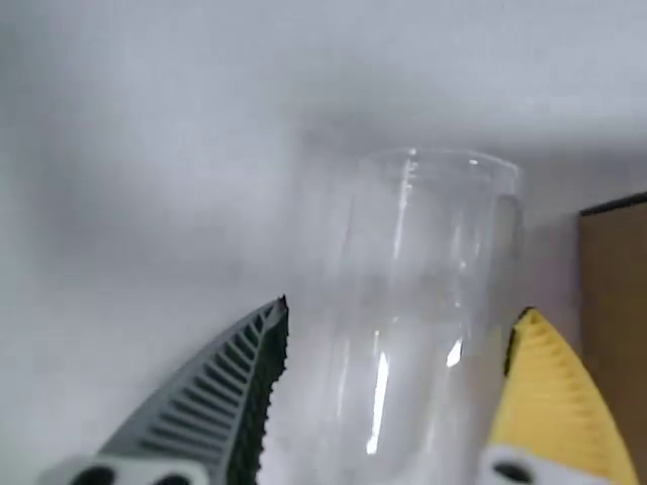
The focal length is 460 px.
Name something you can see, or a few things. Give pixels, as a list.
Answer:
- clear bottle (425, 284)

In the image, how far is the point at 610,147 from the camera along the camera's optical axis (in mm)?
139

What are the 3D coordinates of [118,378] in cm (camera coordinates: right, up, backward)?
(-5.9, -3.9, -13.2)

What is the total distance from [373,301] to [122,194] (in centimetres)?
8.2

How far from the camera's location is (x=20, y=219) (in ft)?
0.448

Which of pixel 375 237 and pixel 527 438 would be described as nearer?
pixel 527 438

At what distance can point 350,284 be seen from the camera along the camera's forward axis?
13.5cm

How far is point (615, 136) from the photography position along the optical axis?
139mm

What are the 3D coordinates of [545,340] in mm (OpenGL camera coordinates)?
(52, -23, -108)

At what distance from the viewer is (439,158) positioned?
13.8cm

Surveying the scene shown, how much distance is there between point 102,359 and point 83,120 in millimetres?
72

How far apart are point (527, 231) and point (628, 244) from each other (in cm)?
2.7

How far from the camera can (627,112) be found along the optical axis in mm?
140

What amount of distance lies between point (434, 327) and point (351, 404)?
0.107 feet

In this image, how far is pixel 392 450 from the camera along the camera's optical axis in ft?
0.426

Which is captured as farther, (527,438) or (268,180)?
(268,180)

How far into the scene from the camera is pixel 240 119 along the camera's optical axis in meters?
0.140

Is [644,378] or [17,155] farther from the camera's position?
[17,155]
